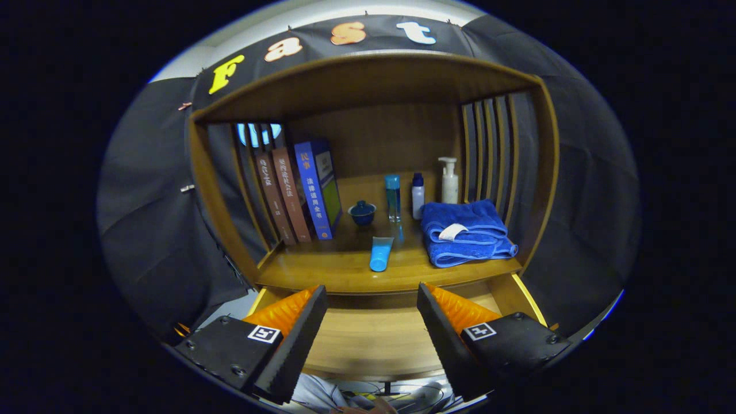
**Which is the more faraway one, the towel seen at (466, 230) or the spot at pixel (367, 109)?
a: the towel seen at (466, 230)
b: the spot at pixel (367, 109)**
b

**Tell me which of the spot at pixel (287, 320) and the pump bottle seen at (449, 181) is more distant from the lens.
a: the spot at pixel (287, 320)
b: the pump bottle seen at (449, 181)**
b

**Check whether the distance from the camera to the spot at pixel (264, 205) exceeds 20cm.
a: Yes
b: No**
a

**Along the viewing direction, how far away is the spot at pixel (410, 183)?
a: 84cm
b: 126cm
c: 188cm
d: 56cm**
d

